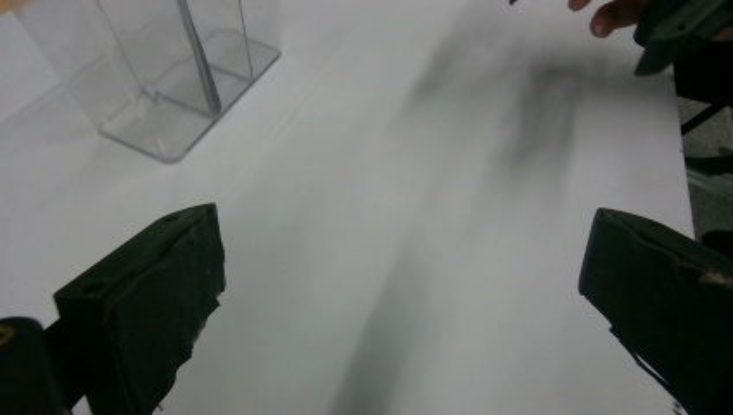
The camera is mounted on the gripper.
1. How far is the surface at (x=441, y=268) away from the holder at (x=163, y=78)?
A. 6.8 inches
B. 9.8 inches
A
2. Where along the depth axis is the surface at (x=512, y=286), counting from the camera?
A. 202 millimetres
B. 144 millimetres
A
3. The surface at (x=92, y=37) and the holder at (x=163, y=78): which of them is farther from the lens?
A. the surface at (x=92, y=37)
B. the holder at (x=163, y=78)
B
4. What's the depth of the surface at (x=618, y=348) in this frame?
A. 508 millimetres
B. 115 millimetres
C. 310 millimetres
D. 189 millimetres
D
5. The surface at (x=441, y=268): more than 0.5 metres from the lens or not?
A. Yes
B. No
B
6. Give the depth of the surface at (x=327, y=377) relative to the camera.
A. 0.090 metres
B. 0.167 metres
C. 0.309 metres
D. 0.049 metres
B
